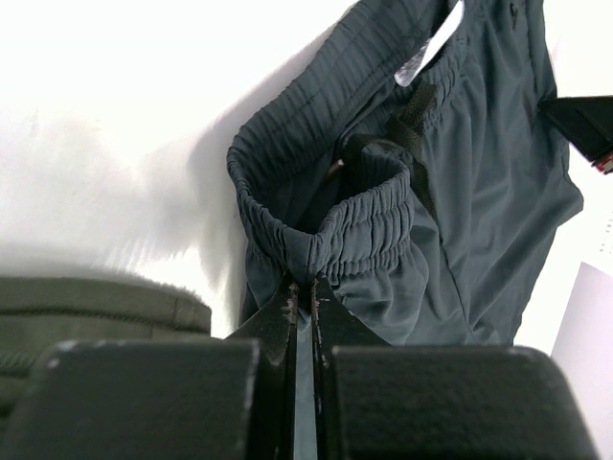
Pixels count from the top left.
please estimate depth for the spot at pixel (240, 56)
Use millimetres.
160 mm
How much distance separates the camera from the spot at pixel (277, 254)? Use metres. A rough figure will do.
0.15 m
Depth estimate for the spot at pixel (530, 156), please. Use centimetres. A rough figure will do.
36 cm
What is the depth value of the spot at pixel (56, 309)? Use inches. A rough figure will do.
5 in
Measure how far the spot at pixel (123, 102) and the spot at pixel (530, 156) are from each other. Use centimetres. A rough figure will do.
36 cm
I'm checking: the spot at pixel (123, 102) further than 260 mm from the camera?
No
